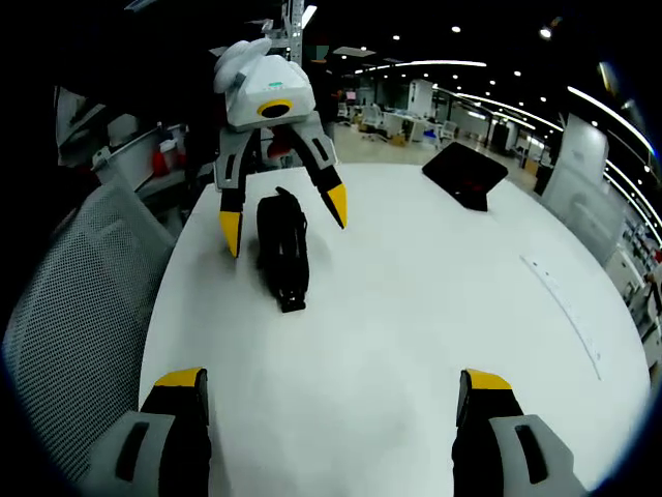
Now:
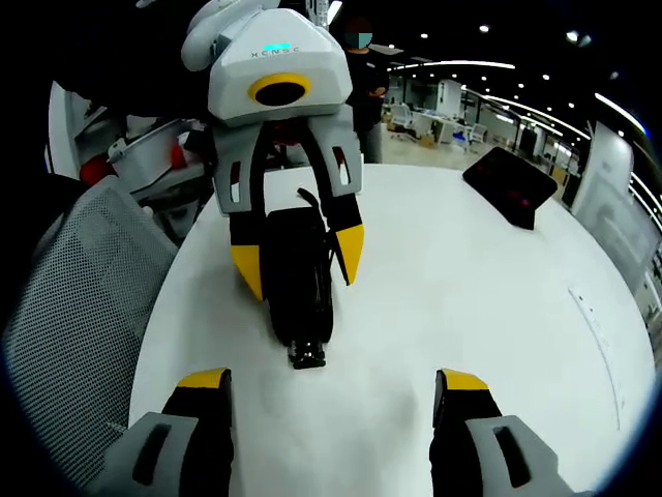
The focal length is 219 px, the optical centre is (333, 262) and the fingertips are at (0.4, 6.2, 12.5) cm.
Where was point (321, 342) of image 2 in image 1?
[301, 291]
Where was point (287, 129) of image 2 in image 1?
[276, 131]
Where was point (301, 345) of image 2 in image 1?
[286, 292]
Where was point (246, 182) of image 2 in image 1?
[237, 168]
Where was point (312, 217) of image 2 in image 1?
[291, 200]
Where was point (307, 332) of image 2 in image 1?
[290, 282]
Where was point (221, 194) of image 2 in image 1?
[219, 175]
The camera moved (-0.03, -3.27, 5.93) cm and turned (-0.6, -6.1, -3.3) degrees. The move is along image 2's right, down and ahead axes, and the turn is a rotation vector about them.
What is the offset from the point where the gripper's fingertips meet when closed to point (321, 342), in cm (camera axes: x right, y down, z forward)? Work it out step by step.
Same point in image 1: (301, 291)
Lens distortion: small
Without the rotation = (301, 291) rotated by (0.6, 6.1, 3.3) degrees = (323, 287)
Disparity in y = 287 - 342 = -55 px
Pixels from centre = 287 - 262 = 25 px
Depth = (focal length · move down - pixels from centre · move ahead) / disparity = (219 · (-3.27) - 25 · 5.93) / (-55) = (-716.13 - 148.25) / (-55) = -864.38 / (-55) = 15.7 cm
Right of the camera ≈ -0.9 cm
Down from the camera ≈ 6.0 cm
From the fingertips = (right, down, depth) - fingertips = (-0.9, 6.0, 15.7) - (0.4, 6.2, 12.5) = (-1.3, -0.2, 3.2) cm
Would the fingertips close on that exact spot? no
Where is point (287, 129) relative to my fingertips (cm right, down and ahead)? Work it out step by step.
Same point in image 1: (276, 131)
Lens distortion: too large to triangulate
Depth by eye ≈ 14.2 cm
Right of the camera ≈ -3.5 cm
Down from the camera ≈ -10.1 cm
From the fingertips = (right, down, depth) - fingertips = (-3.5, -10.1, 14.2) - (0.4, 6.2, 12.5) = (-3.9, -16.3, 1.7) cm
Would the fingertips close on that exact spot? no
